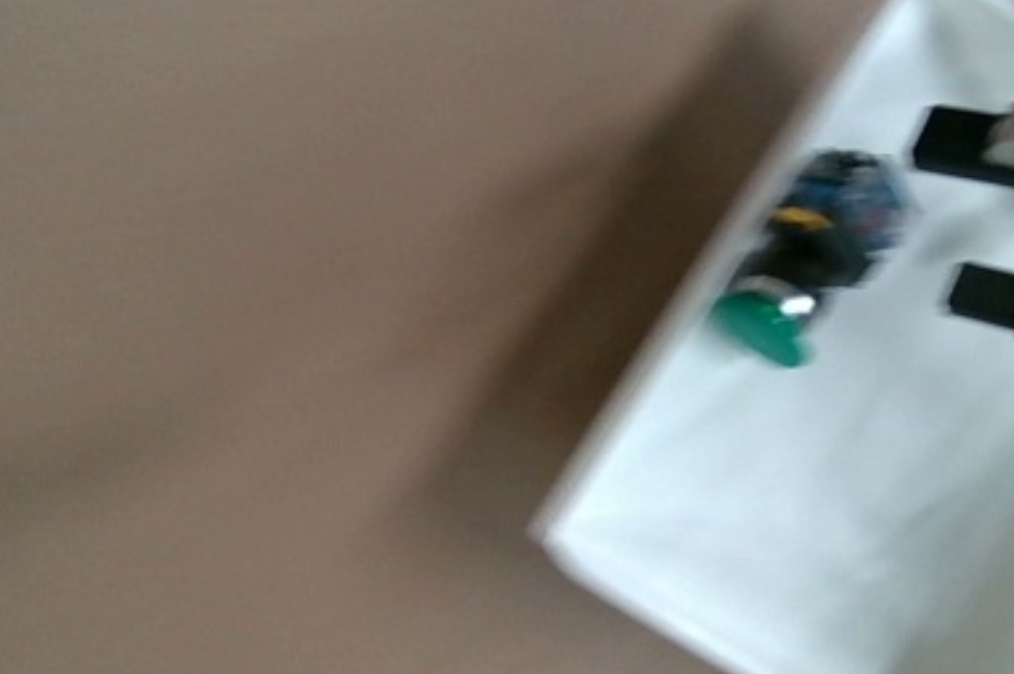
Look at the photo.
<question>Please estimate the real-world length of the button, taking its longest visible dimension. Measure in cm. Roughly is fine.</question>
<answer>Roughly 8 centimetres.</answer>
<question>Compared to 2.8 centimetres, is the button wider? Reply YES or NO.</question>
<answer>YES</answer>
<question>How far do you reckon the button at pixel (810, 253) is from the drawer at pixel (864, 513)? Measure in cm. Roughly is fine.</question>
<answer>16 centimetres or so.</answer>
